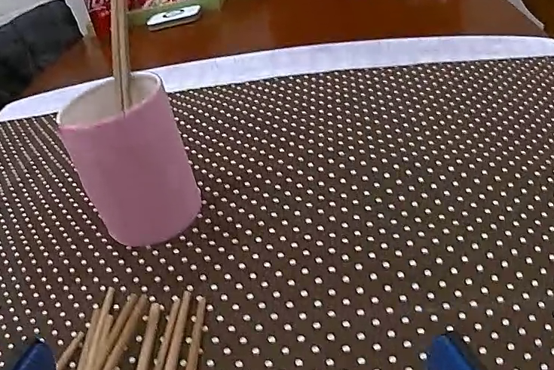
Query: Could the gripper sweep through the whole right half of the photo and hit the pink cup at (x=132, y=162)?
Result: No.
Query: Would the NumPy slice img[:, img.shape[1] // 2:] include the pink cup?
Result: No.
